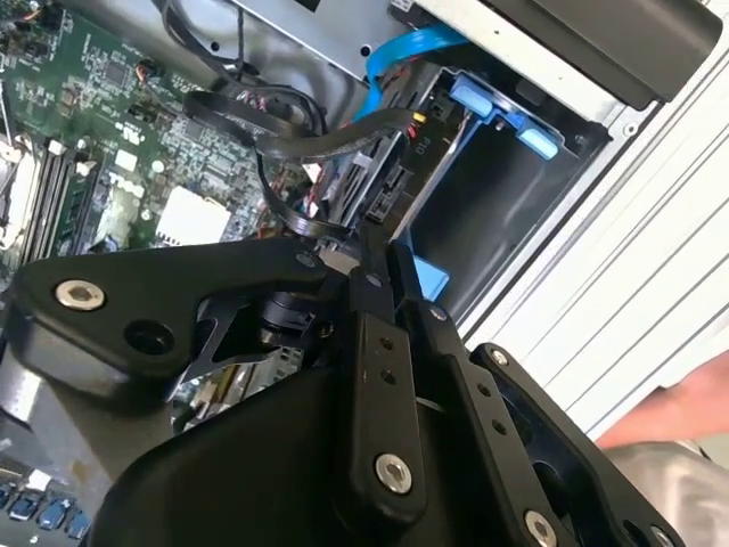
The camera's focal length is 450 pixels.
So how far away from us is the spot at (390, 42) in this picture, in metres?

0.16 meters

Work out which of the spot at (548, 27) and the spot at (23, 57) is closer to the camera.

the spot at (548, 27)

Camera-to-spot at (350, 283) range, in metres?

0.12 meters

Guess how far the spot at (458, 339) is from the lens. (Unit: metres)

0.12 meters

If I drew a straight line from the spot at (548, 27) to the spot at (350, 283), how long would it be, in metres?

0.11 meters

